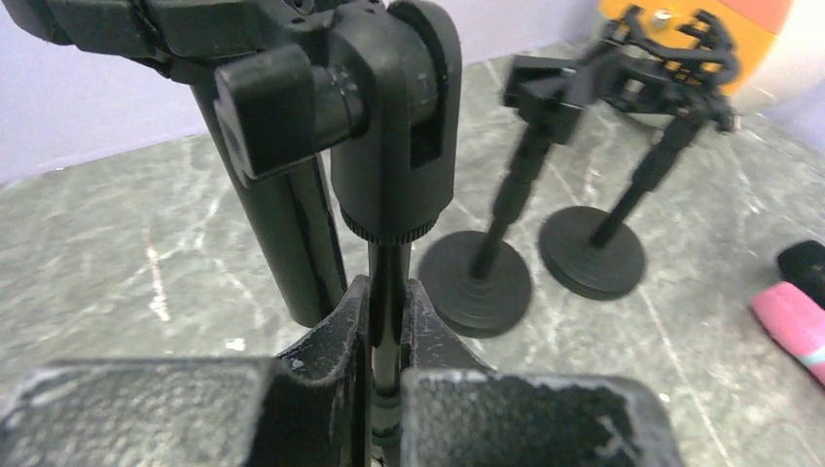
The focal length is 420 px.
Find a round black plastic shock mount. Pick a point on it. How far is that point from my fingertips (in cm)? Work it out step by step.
Where the fingertips would meet: at (394, 285), depth ≈ 14.9 cm
Round black plastic shock mount: at (596, 271), depth ≈ 40.6 cm
Forward = object depth - fingertip depth = 40.6 - 14.9 = 25.7 cm
Right of the fingertips ≈ 18.6 cm
Down from the fingertips ≈ 1.7 cm
Straight-line distance = sqrt(forward^2 + right^2 + down^2) = sqrt(25.7^2 + 18.6^2 + 1.7^2) = 31.8 cm
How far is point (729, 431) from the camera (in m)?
0.343
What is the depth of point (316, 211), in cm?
15.6
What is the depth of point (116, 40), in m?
0.102
